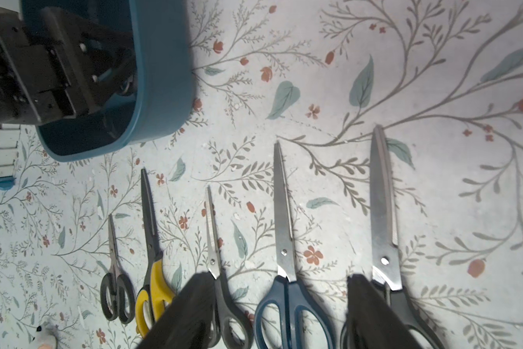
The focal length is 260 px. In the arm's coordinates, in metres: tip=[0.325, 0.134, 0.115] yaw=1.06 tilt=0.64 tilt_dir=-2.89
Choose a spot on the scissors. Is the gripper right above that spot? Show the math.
Scissors: pixel (289, 296)
Where the gripper would land: (345, 214)
Error right in the image ≈ -0.039 m
Error up in the image ≈ -0.061 m
Image right, in the arm's axes = (cos(yaw), sin(yaw)) = (cos(1.06), sin(1.06)) = (0.489, 0.872)
Image up, in the arm's axes = (-sin(yaw), cos(yaw)) = (-0.872, 0.489)
Move = error right · image right + error up · image up = -0.039 · (0.489, 0.872) + (-0.061) · (-0.872, 0.489) = (0.034, -0.064) m
Target = tip + move = (0.325, 0.134) + (0.034, -0.064) = (0.359, 0.070) m
Distance to move = √(0.034² + (-0.064)²) = 0.072 m
Lined up (within 0.02 m)? 0.072 ≥ 0.02, so no
